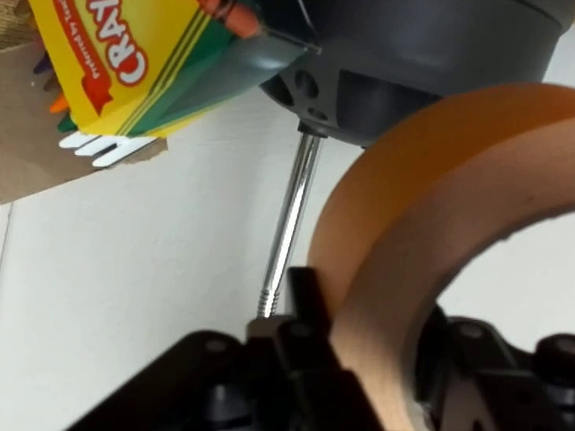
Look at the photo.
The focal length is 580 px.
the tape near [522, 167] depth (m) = 0.117
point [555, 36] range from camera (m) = 0.280
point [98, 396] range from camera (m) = 0.501
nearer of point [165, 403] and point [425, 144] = point [165, 403]
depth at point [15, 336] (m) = 0.511
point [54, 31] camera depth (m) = 0.219
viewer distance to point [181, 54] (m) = 0.202
